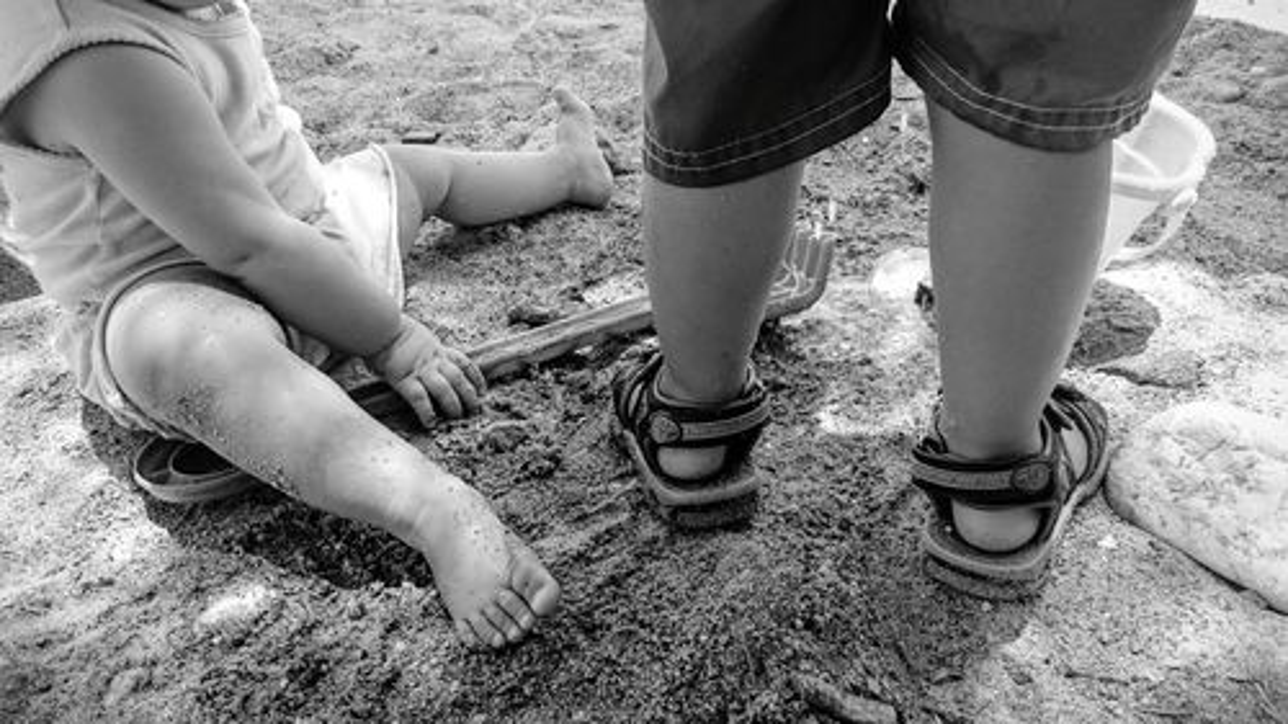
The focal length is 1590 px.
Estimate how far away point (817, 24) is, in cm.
80.6
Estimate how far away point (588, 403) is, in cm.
113.9
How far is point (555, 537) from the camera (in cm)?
101.5
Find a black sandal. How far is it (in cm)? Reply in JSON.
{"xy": [1011, 493], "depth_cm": 91.6}
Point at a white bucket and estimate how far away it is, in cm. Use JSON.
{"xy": [1155, 181], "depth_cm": 108.0}
